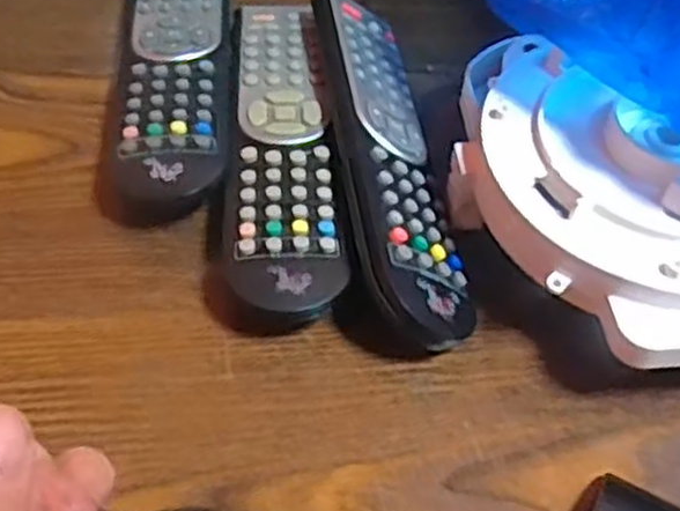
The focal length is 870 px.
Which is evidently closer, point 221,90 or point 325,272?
point 325,272

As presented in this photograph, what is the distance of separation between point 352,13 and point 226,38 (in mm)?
61

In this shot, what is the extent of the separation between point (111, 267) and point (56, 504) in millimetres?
186

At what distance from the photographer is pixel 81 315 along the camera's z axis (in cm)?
33.7

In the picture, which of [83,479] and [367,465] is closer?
[83,479]

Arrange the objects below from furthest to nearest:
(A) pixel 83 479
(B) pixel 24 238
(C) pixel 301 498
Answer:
(B) pixel 24 238
(C) pixel 301 498
(A) pixel 83 479

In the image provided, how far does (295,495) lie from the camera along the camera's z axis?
292 mm

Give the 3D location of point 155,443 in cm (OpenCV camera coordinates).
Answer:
(-6.3, 6.5, 30.4)

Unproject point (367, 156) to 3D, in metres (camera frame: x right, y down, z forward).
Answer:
(0.011, -0.039, 0.346)

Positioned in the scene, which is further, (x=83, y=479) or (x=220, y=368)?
(x=220, y=368)

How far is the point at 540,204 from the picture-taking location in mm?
307

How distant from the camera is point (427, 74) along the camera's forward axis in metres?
0.440

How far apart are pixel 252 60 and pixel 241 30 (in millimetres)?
26

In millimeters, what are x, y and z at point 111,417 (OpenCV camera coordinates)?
(-80, 57, 309)

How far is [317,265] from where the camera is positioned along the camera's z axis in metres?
0.324

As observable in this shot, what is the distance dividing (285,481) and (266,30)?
22.7 cm

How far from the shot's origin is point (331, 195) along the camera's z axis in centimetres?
34.8

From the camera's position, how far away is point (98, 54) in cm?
43.6

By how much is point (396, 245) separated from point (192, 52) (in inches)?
6.11

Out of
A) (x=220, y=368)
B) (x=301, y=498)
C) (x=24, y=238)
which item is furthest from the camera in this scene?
(x=24, y=238)

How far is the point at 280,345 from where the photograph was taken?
1.083ft

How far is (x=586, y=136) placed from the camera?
32.7 cm

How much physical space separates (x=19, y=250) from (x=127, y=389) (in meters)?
0.084
